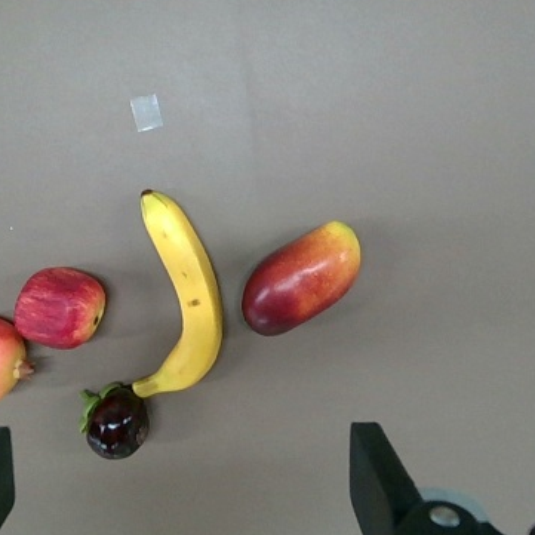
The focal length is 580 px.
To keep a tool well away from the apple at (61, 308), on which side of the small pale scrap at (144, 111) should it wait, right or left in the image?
Right.

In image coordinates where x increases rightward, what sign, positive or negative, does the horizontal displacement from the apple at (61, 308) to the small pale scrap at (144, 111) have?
Positive.

